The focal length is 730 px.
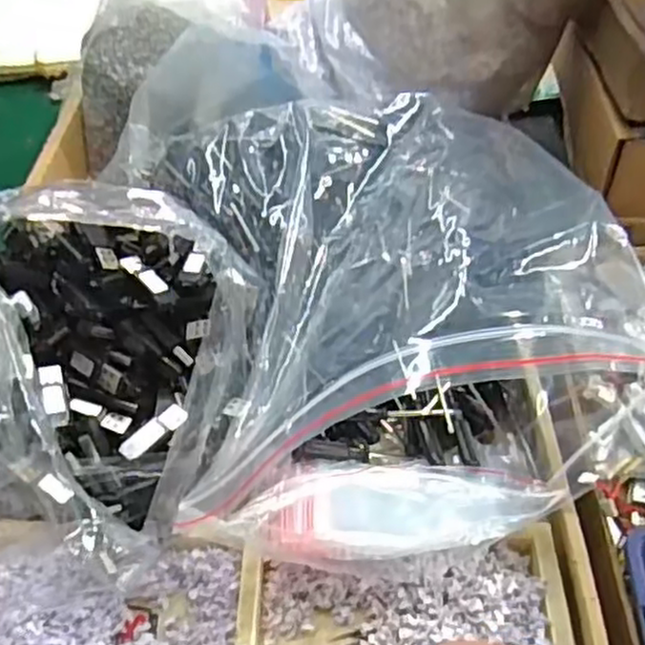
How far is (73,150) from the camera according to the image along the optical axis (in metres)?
0.669

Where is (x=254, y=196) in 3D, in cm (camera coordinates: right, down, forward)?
(-4.5, -7.6, 48.5)

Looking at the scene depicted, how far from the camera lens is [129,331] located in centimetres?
42.7

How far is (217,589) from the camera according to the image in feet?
1.239

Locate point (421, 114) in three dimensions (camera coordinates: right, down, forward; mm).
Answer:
(63, -130, 500)

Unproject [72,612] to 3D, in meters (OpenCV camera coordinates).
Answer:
(-0.135, 0.158, 0.373)

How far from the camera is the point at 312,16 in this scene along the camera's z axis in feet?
2.178

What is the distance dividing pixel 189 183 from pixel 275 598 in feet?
0.930

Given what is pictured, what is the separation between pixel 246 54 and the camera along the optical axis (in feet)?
2.057

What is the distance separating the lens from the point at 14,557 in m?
0.385

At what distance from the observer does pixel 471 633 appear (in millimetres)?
354

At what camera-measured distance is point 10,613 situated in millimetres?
364

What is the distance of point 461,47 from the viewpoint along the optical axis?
0.572 m
